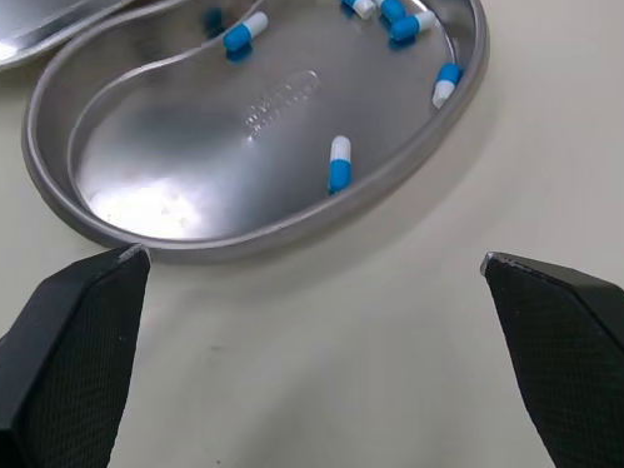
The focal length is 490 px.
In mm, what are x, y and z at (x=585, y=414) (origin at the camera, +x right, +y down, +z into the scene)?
(40, 26, 73)

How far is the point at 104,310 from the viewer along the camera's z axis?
0.243 feet

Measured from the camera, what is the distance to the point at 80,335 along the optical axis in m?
0.065

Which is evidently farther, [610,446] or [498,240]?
[498,240]

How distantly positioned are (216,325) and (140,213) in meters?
0.050

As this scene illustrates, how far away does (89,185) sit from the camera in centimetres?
17.2

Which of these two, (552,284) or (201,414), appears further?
(201,414)

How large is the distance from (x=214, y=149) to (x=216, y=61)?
4.4 centimetres

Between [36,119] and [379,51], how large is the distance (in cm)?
13.4

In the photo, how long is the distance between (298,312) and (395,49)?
0.392 feet

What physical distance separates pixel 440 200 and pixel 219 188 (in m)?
0.079

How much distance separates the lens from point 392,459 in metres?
0.133

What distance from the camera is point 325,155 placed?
0.181m

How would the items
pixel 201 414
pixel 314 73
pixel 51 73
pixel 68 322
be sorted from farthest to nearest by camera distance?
pixel 314 73 > pixel 51 73 > pixel 201 414 > pixel 68 322

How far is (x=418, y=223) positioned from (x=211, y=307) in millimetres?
76

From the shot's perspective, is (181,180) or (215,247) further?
(181,180)

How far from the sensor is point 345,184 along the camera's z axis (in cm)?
16.8

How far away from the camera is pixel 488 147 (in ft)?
0.616

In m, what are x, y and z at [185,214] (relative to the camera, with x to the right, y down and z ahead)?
(-0.044, -0.007, 0.169)

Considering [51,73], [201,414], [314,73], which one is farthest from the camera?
[314,73]

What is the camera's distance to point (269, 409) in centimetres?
14.1

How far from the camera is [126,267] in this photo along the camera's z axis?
3.39 inches

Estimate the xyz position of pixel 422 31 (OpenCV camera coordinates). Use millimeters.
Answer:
(46, -85, 207)
